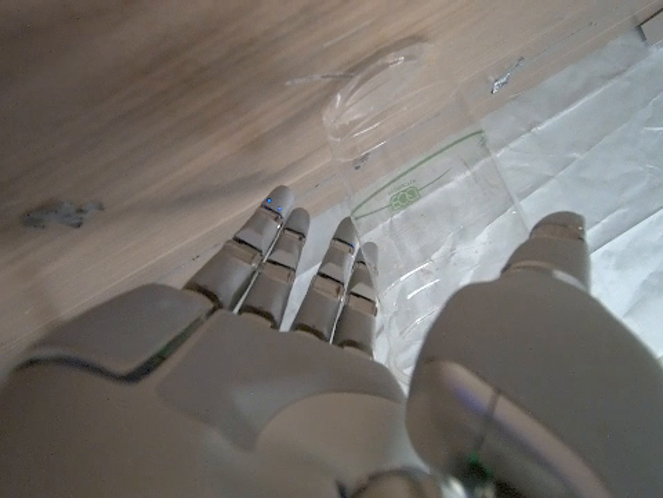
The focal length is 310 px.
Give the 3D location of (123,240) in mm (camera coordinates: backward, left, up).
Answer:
(-160, 109, 4)

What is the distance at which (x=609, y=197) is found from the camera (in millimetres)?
609

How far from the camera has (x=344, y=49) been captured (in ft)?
0.36

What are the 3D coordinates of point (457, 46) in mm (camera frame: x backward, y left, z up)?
(-172, -69, 102)

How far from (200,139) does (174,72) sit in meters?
0.04

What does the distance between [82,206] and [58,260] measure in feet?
0.16

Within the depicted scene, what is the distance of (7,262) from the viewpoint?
114 millimetres

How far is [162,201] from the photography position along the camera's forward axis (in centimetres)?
14.2

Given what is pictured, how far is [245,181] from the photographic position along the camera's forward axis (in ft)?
0.60

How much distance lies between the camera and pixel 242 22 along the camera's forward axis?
0.07 metres

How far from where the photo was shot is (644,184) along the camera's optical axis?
613 millimetres

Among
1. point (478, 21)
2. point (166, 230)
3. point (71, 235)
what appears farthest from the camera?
point (166, 230)

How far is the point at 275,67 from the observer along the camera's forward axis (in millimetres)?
97

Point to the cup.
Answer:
(431, 180)

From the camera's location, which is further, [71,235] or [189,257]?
[189,257]

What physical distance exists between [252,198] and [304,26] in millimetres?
143

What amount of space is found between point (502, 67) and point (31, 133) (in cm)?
32.6

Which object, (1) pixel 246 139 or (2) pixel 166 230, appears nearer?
(1) pixel 246 139
